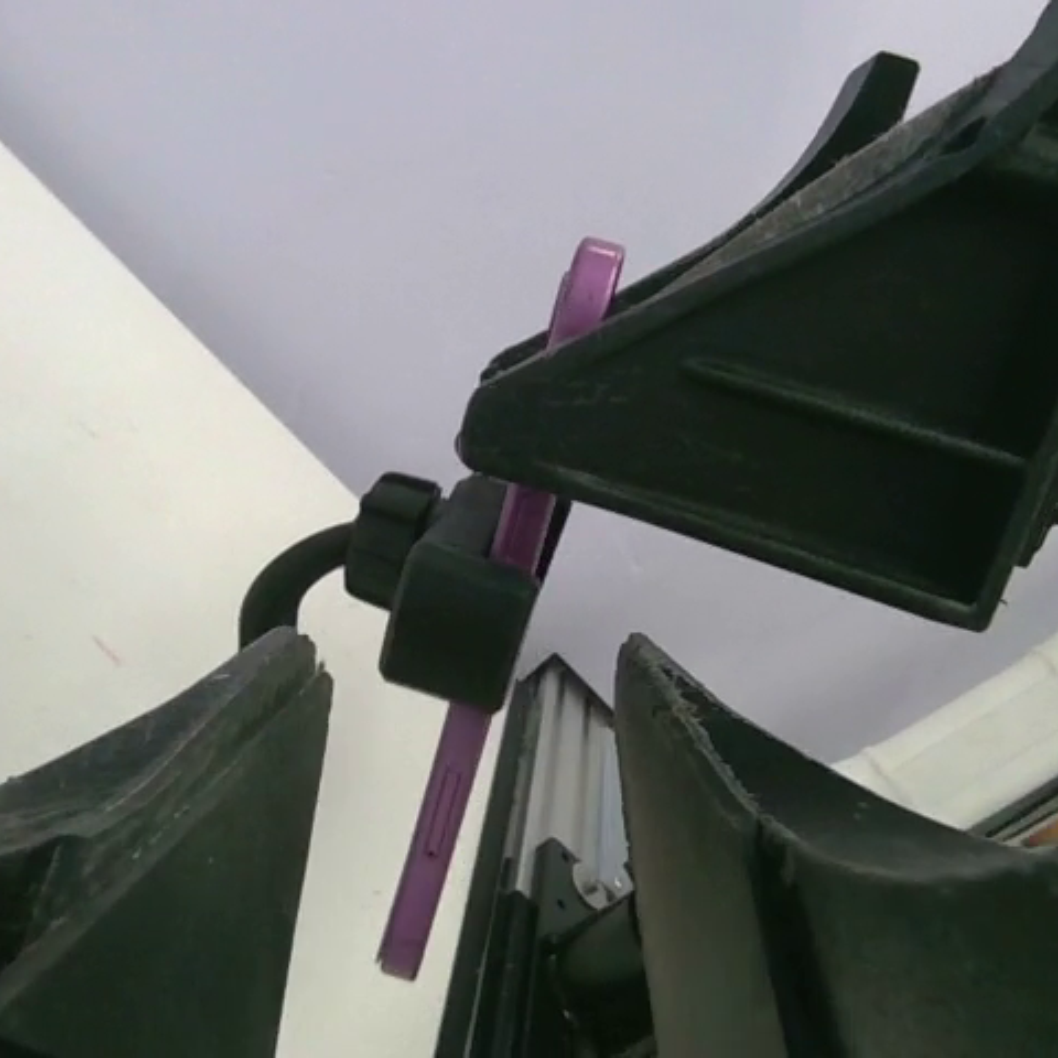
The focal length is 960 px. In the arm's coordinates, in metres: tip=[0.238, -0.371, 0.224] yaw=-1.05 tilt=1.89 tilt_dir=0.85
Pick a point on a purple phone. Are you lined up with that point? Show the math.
Purple phone: pixel (589, 281)
Where the gripper would land if lowered straight down: left of the image
Gap right in the image ≈ -0.022 m (measured parallel to the ground, though from here the point appears right of the landing spot)
Gap up in the image ≈ 0.025 m
Image right, in the arm's axes = (cos(yaw), sin(yaw)) = (cos(-1.05), sin(-1.05)) = (0.498, -0.867)
Image up, in the arm's axes = (-sin(yaw), cos(yaw)) = (0.867, 0.498)
Move = gap right × image right + gap up × image up = -0.022 × (0.498, -0.867) + 0.025 × (0.867, 0.498) = (0.011, 0.032) m
New position = tip + move = (0.238, -0.371) + (0.011, 0.032) = (0.249, -0.339) m
Length of the move = √(0.011² + 0.032²) = 0.034 m
Lined up (within 0.02 m)? 0.034 ≥ 0.02, so no
